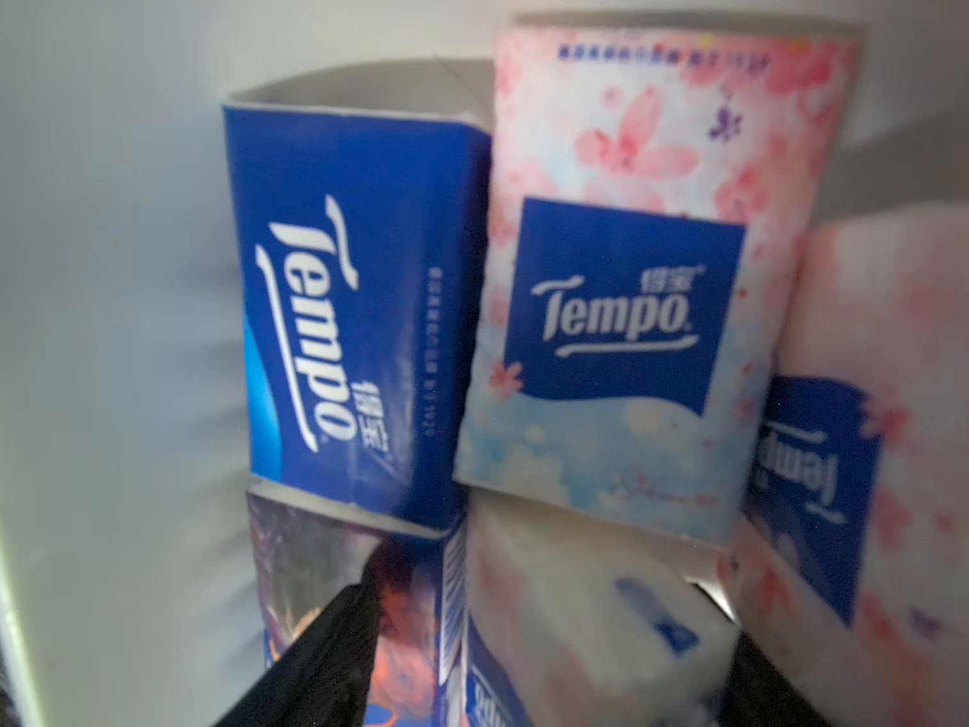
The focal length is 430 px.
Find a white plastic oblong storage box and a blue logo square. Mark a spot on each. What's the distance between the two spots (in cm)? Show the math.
White plastic oblong storage box: pixel (73, 226), depth ≈ 6.7 cm
Blue logo square: pixel (627, 279), depth ≈ 6.5 cm
Offset across the image ≈ 8.6 cm
Depth offset = 6.7 - 6.5 = 0.2 cm
Straight-line distance = √(offset across the image² + depth offset²) = √(8.6² + 0.2²) = 8.6 cm
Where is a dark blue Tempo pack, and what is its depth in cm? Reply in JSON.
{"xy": [347, 319], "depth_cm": 7.3}
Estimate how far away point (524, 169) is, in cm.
6.4
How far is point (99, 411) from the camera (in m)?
0.08
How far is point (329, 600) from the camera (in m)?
0.09
